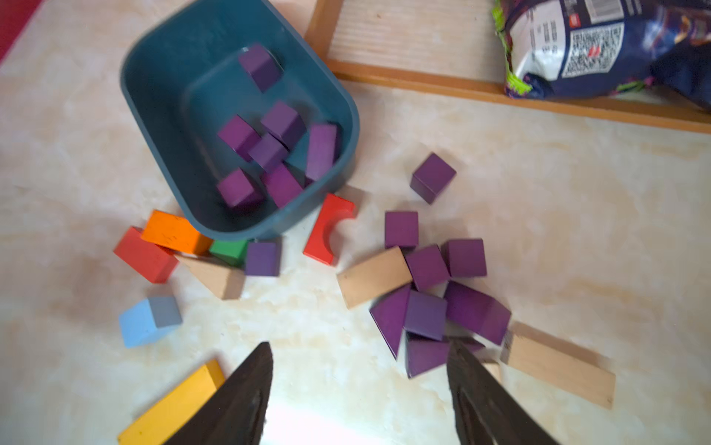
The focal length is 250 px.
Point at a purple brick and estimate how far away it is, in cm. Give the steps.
Pixel: (433, 175)
Endpoints: (418, 167), (444, 189)
Span in the image = √((444 - 418)² + (189 - 167)²) = 34 px
Actual span ≈ 3.0 cm
Depth = focal length × actual span / span in the image = 250 × 3.0 / 34 = 22.1 cm
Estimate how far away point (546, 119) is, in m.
0.265
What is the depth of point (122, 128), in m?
0.314
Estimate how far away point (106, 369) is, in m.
0.241
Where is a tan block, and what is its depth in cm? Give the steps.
Pixel: (381, 274)
Endpoints: (341, 292), (406, 263)
Span in the image = √((406 - 341)² + (292 - 263)²) = 71 px
Actual span ≈ 6.0 cm
Depth = focal length × actual span / span in the image = 250 × 6.0 / 71 = 21.1 cm
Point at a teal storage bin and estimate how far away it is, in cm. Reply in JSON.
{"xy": [186, 84], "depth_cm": 30.5}
